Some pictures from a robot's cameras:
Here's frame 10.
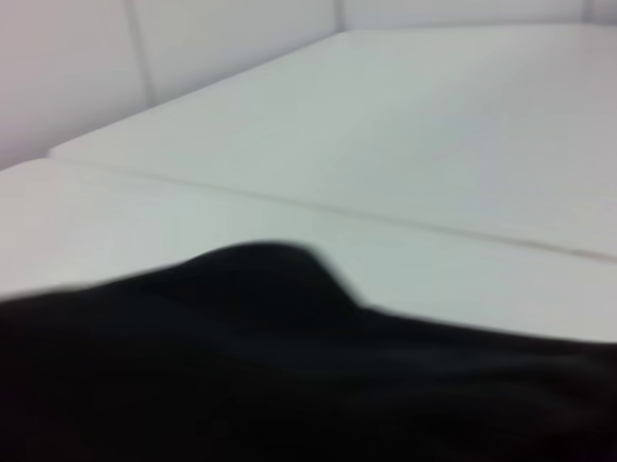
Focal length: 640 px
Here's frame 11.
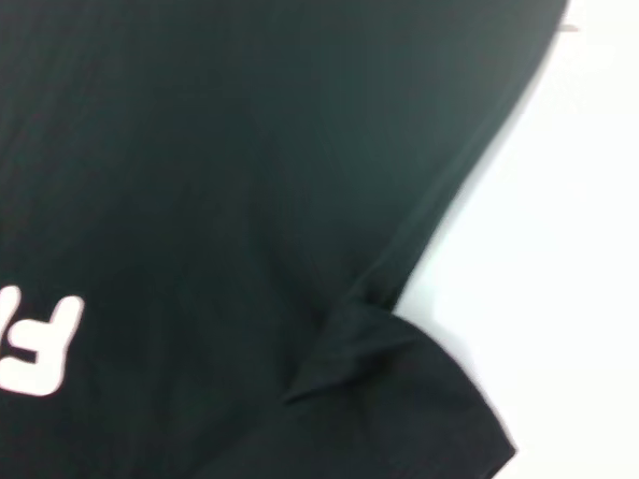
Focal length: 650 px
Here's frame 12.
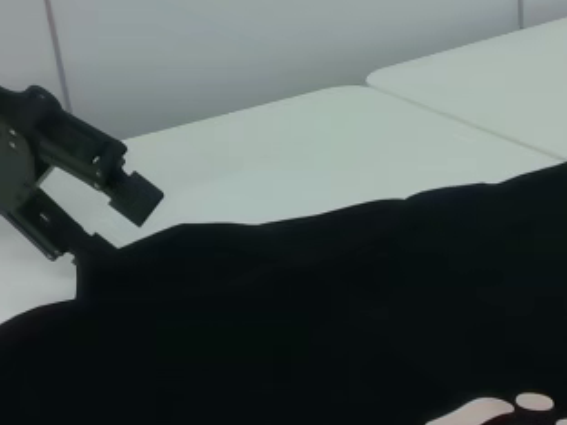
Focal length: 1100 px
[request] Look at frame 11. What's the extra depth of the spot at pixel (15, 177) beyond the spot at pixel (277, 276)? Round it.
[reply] 6 cm
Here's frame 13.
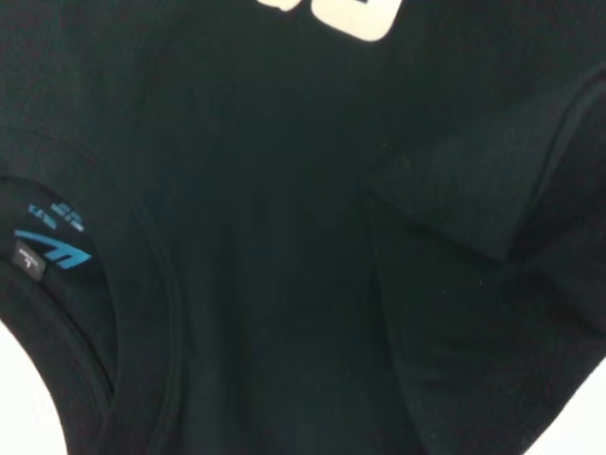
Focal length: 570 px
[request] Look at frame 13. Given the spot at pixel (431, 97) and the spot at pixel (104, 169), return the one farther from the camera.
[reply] The spot at pixel (104, 169)
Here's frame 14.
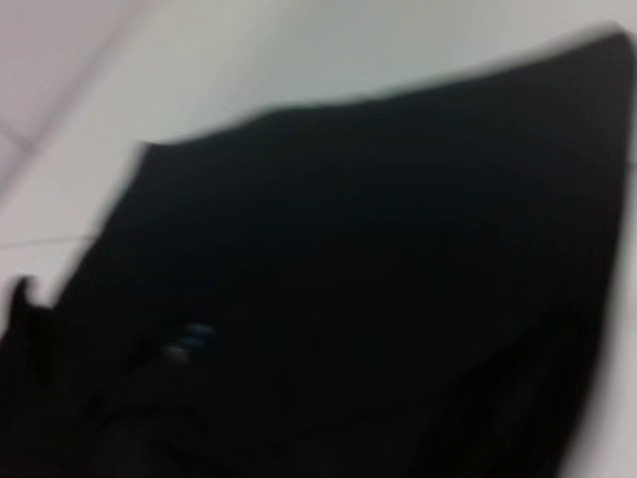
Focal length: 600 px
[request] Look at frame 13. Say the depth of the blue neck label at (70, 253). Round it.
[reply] 26 cm
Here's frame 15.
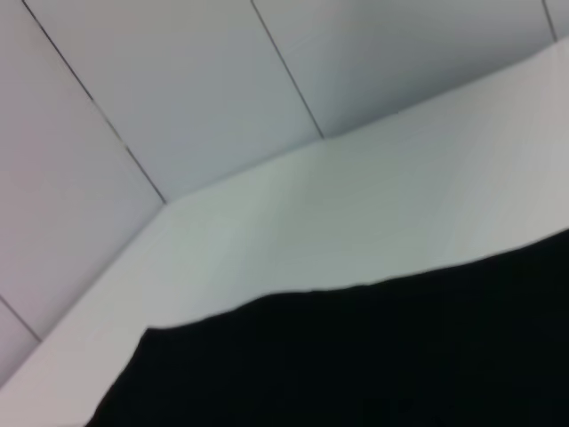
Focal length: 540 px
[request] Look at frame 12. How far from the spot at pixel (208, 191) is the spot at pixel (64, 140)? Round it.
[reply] 15 cm
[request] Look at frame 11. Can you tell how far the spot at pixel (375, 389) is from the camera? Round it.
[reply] 26 cm
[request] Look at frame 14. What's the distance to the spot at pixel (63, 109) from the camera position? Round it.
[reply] 98 cm
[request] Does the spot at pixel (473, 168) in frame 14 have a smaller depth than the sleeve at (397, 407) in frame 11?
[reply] No
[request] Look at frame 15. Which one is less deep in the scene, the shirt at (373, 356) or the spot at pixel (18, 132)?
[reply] The shirt at (373, 356)
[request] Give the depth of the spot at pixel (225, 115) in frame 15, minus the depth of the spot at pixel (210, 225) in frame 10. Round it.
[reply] 53 cm
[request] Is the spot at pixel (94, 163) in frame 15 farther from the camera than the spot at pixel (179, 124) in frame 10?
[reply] Yes
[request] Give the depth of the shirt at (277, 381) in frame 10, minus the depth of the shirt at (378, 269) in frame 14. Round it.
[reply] -13 cm
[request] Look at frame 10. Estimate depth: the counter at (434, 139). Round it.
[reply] 57 cm
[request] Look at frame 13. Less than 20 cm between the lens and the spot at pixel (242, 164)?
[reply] No
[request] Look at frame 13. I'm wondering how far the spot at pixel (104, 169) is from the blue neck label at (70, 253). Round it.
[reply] 4 cm
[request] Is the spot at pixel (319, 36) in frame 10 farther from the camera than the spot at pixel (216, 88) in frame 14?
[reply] Yes
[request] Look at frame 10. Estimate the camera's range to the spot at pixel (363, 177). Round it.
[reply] 51 cm
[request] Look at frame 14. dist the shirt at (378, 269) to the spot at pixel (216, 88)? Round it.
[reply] 43 cm
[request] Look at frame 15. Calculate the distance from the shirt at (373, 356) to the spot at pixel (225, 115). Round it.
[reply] 68 cm
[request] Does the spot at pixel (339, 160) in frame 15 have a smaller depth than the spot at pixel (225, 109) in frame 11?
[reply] No
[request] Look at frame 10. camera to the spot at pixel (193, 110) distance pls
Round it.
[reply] 80 cm
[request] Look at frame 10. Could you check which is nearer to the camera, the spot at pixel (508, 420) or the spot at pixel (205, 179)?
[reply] The spot at pixel (508, 420)
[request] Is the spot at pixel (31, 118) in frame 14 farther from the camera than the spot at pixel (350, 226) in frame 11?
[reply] Yes
